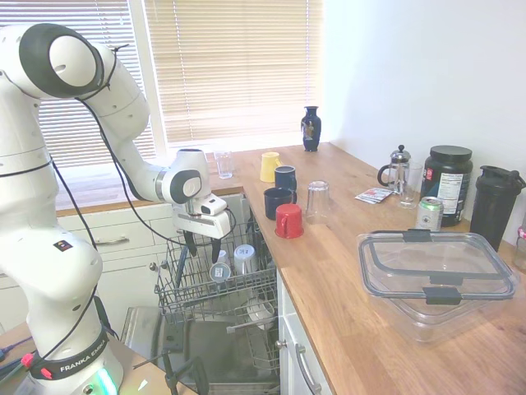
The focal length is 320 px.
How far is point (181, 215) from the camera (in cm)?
98.2
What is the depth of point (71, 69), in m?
0.47
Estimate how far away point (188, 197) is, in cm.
82.7
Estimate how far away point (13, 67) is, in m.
0.47
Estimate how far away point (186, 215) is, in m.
0.97
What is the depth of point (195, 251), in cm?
103.3
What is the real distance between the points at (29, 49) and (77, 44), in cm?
6.3
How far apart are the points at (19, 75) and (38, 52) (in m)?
0.06
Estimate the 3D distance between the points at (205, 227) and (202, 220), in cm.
2.1
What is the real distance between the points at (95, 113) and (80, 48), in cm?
16.1
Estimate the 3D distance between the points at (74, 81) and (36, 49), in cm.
5.7
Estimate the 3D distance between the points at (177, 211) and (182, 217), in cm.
2.6
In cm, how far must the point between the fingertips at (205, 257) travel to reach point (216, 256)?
5.3
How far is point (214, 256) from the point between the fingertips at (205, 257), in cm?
5.7
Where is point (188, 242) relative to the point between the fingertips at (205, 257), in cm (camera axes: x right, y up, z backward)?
-5.1, 4.9, 0.2
